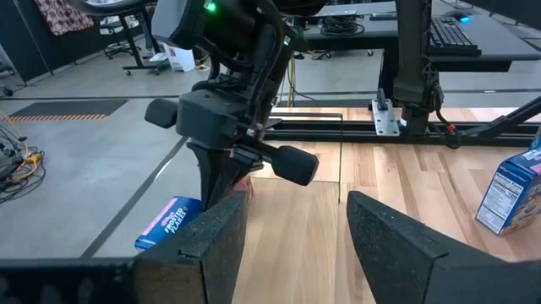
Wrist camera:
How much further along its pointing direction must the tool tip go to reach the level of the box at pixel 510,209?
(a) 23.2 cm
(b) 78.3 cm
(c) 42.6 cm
(a) 23.2 cm

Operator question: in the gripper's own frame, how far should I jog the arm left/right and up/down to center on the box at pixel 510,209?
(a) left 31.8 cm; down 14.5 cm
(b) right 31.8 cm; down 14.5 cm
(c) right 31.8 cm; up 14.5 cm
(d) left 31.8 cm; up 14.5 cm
(b) right 31.8 cm; down 14.5 cm

